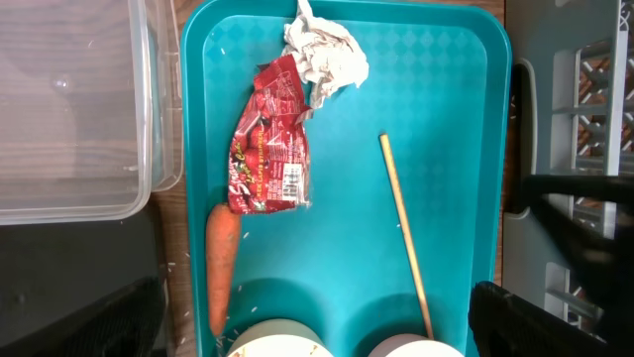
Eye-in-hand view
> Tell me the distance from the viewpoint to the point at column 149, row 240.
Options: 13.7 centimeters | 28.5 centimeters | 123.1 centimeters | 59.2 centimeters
28.5 centimeters
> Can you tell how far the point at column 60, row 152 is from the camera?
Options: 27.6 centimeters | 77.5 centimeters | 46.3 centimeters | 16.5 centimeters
27.6 centimeters
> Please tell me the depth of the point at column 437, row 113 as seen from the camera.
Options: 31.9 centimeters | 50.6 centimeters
31.9 centimeters
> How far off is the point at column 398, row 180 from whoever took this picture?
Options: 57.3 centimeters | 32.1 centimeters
32.1 centimeters
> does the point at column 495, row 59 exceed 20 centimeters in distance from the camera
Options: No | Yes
Yes
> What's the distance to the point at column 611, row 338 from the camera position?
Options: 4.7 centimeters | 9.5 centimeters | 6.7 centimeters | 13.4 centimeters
13.4 centimeters
